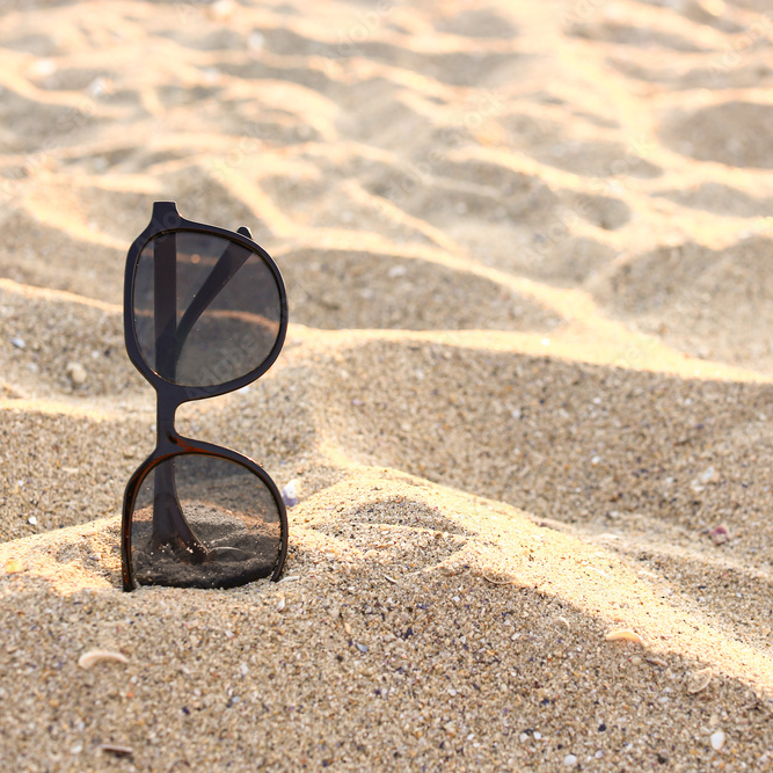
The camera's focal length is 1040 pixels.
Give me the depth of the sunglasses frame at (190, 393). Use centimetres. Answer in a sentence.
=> From the viewpoint of this photo, the sunglasses frame at (190, 393) is 35.2 cm away.
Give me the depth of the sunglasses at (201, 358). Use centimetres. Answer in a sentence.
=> From the viewpoint of this photo, the sunglasses at (201, 358) is 36.9 cm away.
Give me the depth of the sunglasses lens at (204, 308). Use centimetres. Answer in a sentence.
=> From the viewpoint of this photo, the sunglasses lens at (204, 308) is 36.4 cm away.
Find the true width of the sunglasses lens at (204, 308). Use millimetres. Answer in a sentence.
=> The width across the sunglasses lens at (204, 308) works out to 54 mm.
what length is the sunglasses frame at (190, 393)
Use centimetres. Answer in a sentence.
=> The longest visible dimension of the sunglasses frame at (190, 393) is 13.1 cm.
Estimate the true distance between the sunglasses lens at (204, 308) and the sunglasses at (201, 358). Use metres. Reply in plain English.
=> Straight-line distance, the sunglasses lens at (204, 308) to the sunglasses at (201, 358): 0.018 m.
